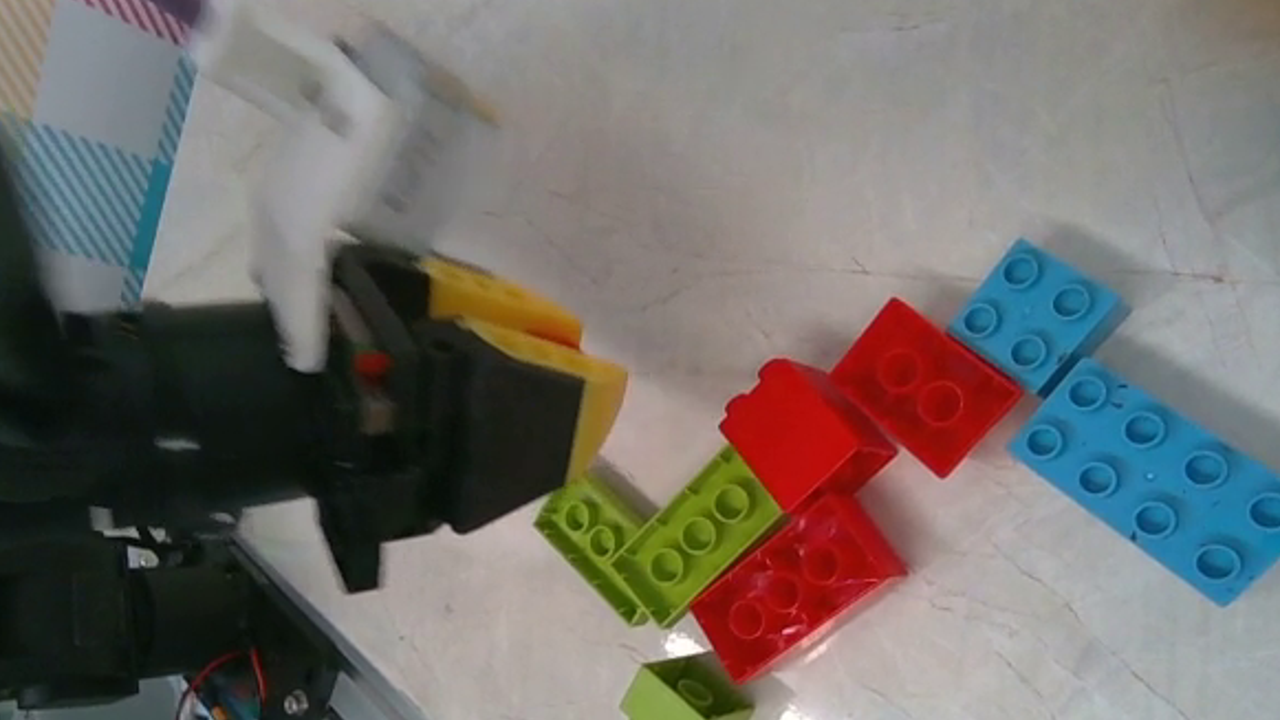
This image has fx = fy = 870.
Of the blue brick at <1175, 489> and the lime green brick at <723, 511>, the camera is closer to the blue brick.
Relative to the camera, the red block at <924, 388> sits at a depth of twenty-five centimetres.
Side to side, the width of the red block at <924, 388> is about three centimetres.
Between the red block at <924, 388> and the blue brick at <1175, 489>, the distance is seven centimetres.
